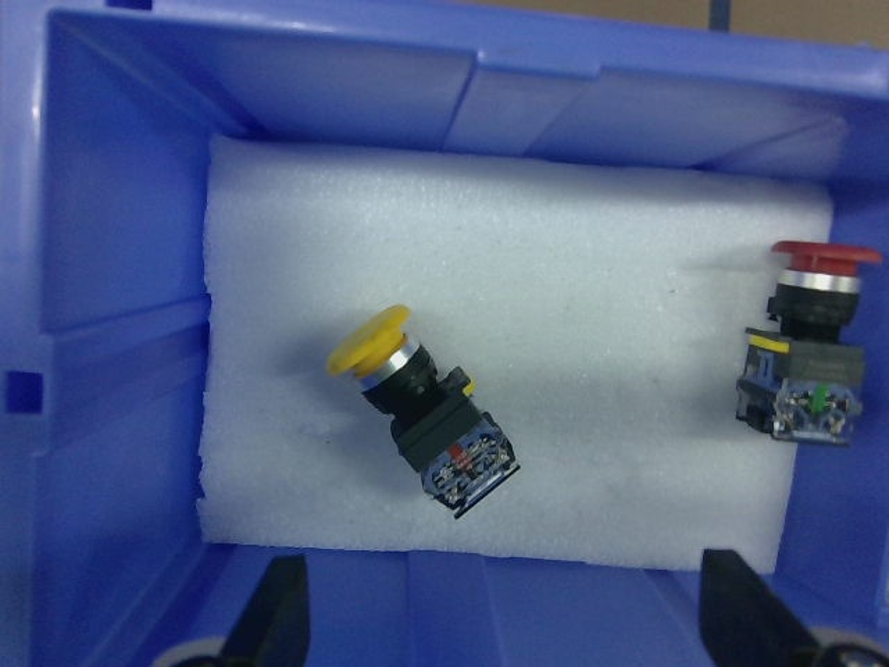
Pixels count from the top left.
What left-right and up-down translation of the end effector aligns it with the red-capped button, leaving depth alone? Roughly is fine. 0.13 m right and 0.08 m up, roughly.
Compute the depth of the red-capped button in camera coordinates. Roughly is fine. 0.25 m or so.
